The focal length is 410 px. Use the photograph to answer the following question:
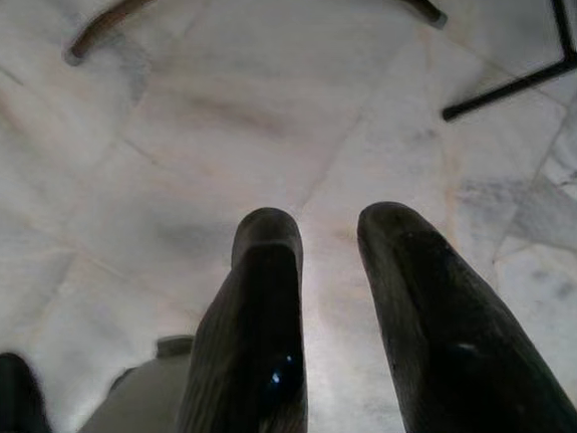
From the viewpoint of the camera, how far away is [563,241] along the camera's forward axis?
71.9cm

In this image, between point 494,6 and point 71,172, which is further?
point 494,6

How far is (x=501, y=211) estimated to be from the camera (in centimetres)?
71.4

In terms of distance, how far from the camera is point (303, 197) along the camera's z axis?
679mm

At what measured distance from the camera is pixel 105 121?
0.662 metres

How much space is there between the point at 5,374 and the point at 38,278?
144 mm

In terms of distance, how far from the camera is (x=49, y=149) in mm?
652

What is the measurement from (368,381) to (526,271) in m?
0.342

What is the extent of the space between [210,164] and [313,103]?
0.206 meters

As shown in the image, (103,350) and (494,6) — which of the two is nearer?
(103,350)

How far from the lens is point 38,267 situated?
0.630 m

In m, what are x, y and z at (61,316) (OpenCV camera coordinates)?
(-0.358, 0.158, 0.625)

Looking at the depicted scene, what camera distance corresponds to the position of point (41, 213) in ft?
2.107

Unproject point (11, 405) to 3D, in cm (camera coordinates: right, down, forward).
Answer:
(-40.3, 27.4, 57.6)

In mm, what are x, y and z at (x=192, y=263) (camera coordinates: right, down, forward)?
(-157, 77, 652)

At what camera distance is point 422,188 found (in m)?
0.702

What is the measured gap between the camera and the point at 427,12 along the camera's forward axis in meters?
0.710

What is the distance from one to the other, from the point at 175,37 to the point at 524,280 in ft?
2.436

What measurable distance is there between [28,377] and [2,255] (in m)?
0.194

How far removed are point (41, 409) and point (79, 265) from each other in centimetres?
22.2

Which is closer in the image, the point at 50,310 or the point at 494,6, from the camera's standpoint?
the point at 50,310
